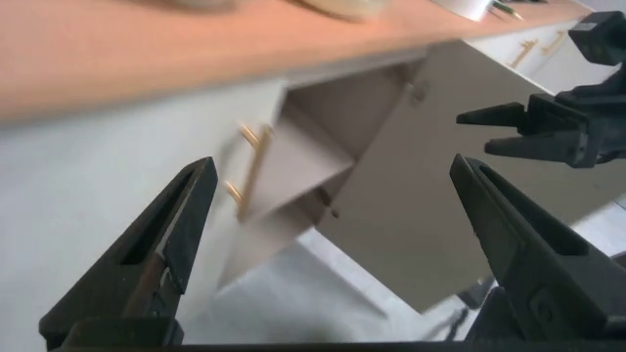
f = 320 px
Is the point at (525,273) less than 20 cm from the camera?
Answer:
Yep
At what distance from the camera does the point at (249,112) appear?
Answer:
Its depth is about 32.1 cm.
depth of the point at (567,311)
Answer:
Around 6.9 cm.
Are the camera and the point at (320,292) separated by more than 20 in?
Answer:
Yep
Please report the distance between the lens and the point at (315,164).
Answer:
That's 69.5 cm.
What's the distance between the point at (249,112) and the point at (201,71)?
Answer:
It comes to 10.8 cm.
